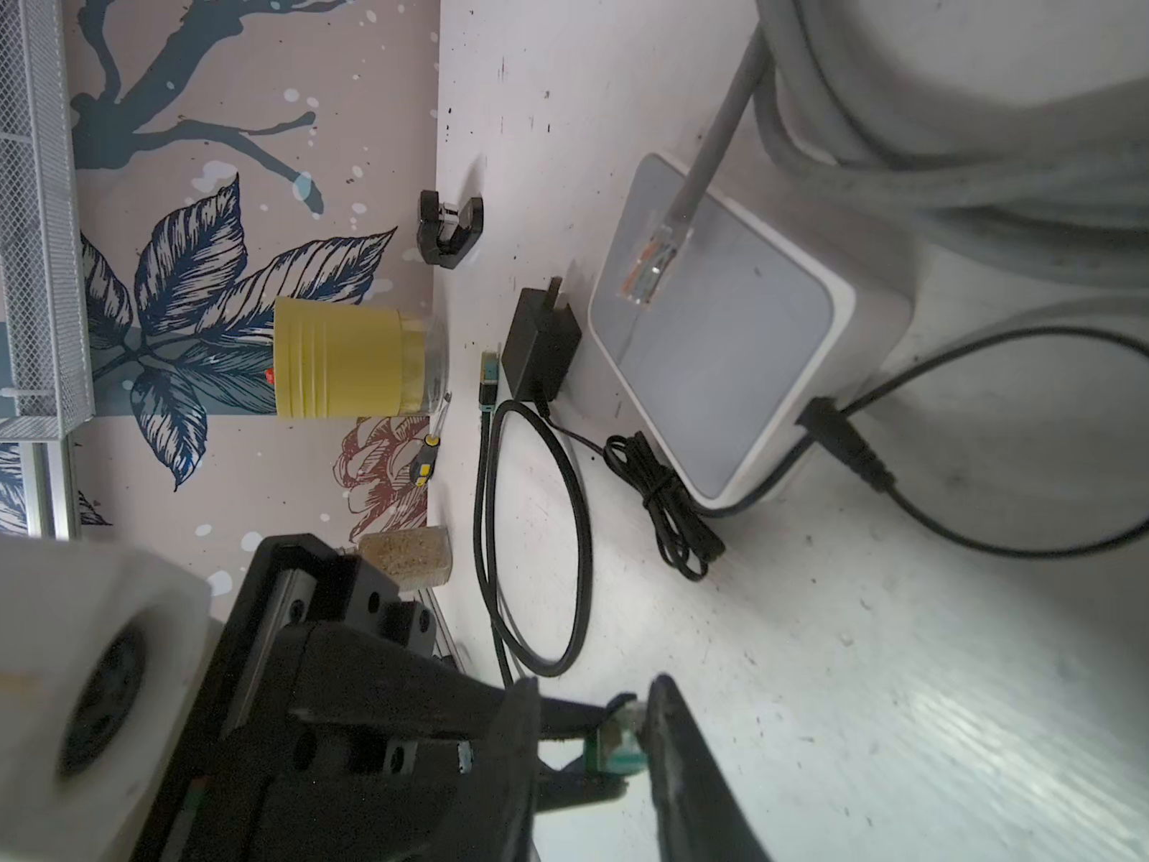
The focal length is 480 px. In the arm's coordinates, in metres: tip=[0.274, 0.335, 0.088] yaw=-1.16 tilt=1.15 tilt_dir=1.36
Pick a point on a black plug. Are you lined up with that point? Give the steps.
Black plug: pixel (544, 330)
Spot straight below the gripper: (833, 634)
Offset right in the picture ~ -0.134 m
Offset up in the picture ~ 0.108 m
Picture right, in the arm's axes = (cos(yaw), sin(yaw)) = (cos(-1.16), sin(-1.16)) = (0.399, -0.917)
Picture up, in the arm's axes = (-sin(yaw), cos(yaw)) = (0.917, 0.399)
Move = offset right * picture right + offset up * picture up = -0.134 * (0.399, -0.917) + 0.108 * (0.917, 0.399) = (0.046, 0.166) m
New position = tip + move = (0.274, 0.335) + (0.046, 0.166) = (0.320, 0.501) m
Distance to move = sqrt(0.046**2 + 0.166**2) = 0.172 m
Lined up (within 0.02 m)? 0.172 >= 0.02, so no
